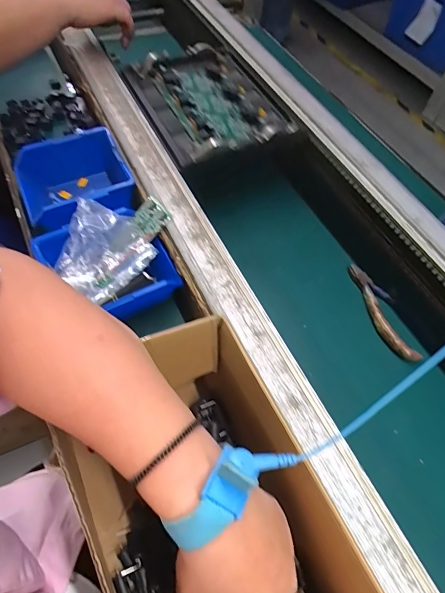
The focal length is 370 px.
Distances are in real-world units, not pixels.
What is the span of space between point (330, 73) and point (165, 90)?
55.51 inches

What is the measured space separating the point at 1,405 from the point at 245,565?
0.565 feet

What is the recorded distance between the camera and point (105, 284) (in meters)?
0.399

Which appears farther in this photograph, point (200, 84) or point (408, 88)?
point (408, 88)

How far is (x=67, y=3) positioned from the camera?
1.753ft

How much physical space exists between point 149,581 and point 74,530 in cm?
11.2

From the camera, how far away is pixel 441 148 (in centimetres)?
150.5

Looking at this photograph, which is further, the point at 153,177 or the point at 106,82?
the point at 106,82

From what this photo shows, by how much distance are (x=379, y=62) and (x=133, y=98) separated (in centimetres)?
175.5

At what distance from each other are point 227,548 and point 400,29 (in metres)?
2.021

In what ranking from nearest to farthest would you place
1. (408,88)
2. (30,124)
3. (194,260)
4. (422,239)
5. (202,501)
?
1. (202,501)
2. (194,260)
3. (422,239)
4. (30,124)
5. (408,88)

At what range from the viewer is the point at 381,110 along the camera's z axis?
62.07 inches

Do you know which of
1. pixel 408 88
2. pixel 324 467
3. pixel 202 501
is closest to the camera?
pixel 202 501

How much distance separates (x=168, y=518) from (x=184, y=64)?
64.5cm

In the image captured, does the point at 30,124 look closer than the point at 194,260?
No

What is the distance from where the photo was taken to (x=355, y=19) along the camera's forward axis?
5.560 ft

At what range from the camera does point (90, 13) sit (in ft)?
1.820

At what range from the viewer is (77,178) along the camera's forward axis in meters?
0.534

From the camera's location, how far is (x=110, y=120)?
0.514 metres

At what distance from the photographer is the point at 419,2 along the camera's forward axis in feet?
4.933

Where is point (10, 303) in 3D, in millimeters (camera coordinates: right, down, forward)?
(-117, 4, 206)

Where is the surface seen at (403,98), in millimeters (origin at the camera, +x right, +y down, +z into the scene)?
(845, -927, 1742)

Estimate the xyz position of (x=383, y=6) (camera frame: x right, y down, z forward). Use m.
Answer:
(0.693, -1.248, 1.601)
